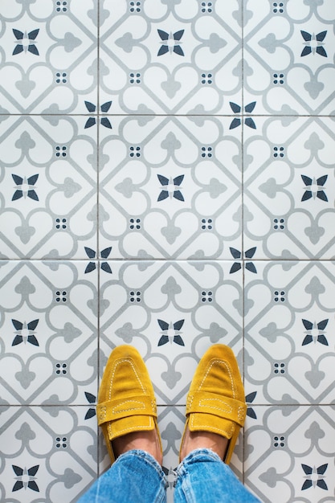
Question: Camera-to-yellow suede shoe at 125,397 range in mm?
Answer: 1132

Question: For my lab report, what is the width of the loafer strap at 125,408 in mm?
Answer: 30

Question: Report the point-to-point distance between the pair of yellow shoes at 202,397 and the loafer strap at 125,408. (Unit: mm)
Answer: 124

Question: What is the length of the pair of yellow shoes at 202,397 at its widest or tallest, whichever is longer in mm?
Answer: 233

